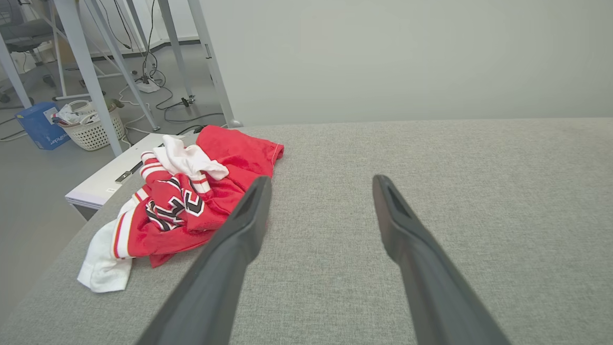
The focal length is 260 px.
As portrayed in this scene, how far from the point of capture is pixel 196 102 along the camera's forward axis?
153.1 centimetres

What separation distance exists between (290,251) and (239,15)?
55.2 cm

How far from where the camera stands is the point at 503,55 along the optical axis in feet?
1.77

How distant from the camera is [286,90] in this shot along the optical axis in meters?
0.67

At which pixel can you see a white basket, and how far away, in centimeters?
[91, 127], 112.2 centimeters

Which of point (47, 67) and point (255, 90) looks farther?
point (47, 67)

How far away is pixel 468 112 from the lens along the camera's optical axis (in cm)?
63.1

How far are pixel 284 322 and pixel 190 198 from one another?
0.14 meters

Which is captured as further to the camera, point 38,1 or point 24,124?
point 38,1

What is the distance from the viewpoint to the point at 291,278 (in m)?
0.23

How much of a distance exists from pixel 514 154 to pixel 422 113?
1.136ft

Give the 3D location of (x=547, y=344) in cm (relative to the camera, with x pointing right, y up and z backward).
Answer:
(17.3, -12.4, -17.4)

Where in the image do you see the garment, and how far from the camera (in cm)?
[185, 201], 25.5 cm

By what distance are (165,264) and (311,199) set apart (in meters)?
0.17

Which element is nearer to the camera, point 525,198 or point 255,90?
point 525,198

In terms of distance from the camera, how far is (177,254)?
0.27m

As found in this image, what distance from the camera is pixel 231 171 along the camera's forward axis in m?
0.30

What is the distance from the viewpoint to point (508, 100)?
598mm

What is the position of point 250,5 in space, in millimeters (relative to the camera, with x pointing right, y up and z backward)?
(-123, 367, -552)
